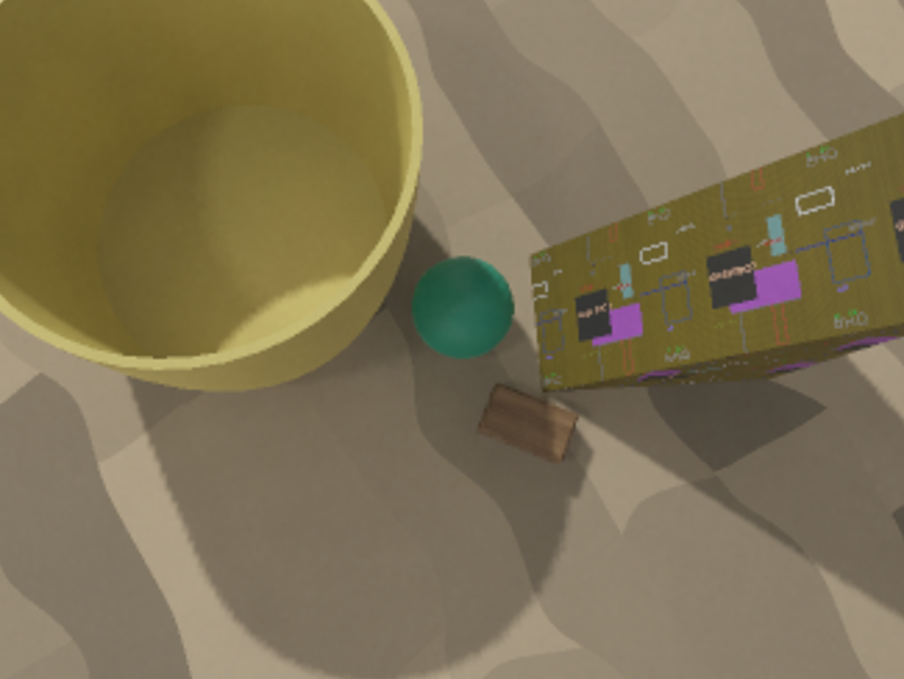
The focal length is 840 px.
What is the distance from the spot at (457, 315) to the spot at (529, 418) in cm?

5.4 centimeters

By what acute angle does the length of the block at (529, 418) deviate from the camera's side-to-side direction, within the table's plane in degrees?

22 deg

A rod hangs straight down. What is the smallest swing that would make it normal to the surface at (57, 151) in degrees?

85 deg

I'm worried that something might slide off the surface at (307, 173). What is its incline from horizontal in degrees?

0 deg

